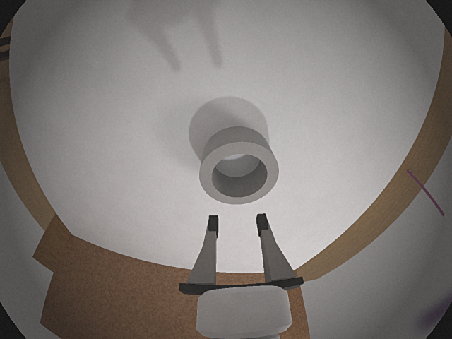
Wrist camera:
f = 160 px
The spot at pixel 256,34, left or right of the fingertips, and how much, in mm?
My estimate is 27 mm to the right.
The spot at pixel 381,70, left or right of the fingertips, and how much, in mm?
It comes to 260 mm to the right.
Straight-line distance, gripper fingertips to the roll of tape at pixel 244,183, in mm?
Estimated at 122 mm.
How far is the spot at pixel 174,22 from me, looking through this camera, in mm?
Around 133 mm.
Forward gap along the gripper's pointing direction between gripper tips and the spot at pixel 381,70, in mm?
Something like 130 mm.
